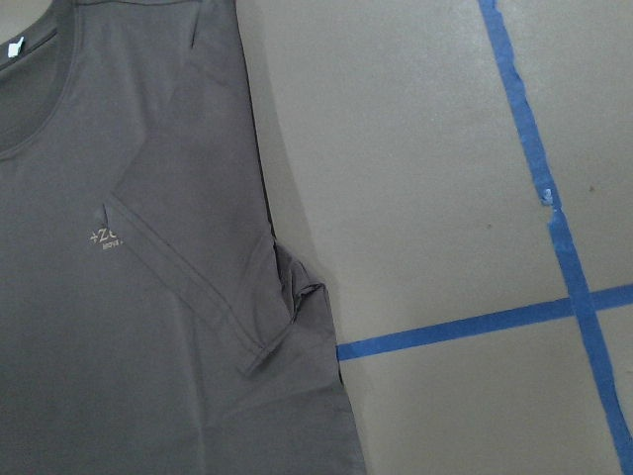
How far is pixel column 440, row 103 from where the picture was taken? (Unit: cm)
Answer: Around 27.3 centimeters.
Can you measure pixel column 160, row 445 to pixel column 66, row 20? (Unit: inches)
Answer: Around 13.5 inches.
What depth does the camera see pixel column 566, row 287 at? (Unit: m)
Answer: Around 0.244 meters.
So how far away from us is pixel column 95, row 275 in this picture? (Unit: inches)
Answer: Around 13.6 inches.
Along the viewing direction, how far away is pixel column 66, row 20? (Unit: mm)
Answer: Around 375 millimeters.
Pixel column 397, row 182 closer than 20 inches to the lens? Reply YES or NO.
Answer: YES.
